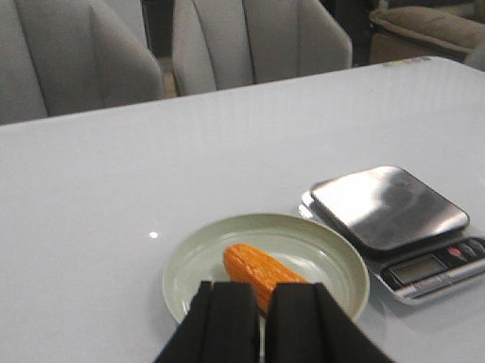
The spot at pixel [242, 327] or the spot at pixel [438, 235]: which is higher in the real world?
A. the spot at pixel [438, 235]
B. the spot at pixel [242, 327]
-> B
